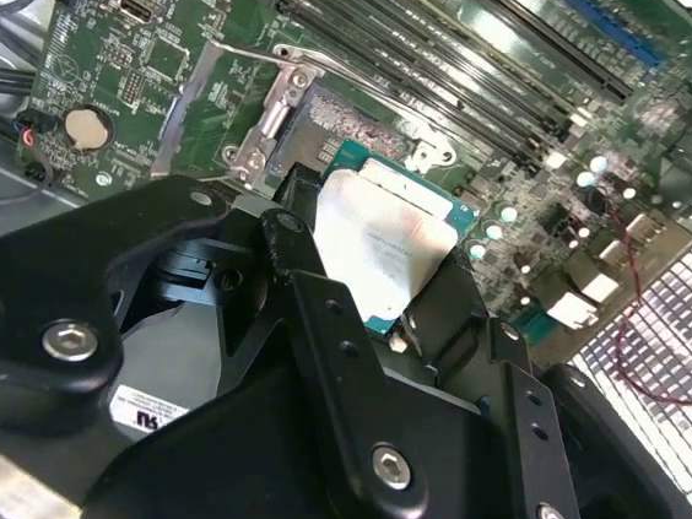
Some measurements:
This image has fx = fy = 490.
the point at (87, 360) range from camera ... 0.062 m
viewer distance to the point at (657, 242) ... 0.252 m
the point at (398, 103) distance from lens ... 0.233 m
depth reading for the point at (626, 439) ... 0.101 m
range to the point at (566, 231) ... 0.266 m
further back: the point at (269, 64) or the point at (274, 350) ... The point at (269, 64)
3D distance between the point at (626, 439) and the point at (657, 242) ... 0.188 m
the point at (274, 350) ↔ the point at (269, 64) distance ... 0.172 m
